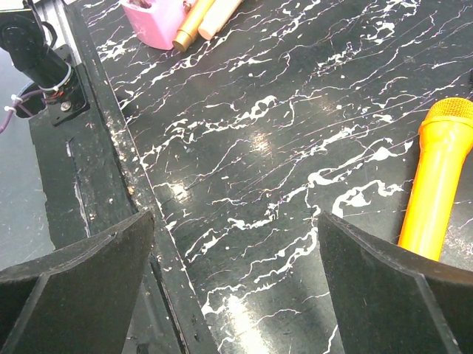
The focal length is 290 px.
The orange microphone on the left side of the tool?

No.

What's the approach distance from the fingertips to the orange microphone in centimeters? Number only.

12.6

